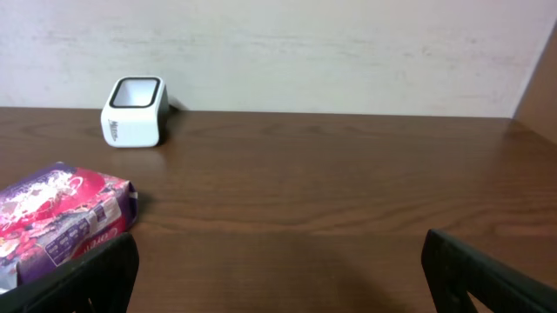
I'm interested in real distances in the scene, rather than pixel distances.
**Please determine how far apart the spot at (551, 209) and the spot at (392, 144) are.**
22.8 centimeters.

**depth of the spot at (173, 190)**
38.0 centimeters.

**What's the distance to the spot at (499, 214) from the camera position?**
36.1 centimeters.

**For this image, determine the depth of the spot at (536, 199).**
39.1 centimeters.

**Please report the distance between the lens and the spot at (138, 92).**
48.6 centimeters.

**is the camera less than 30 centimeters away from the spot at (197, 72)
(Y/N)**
N.

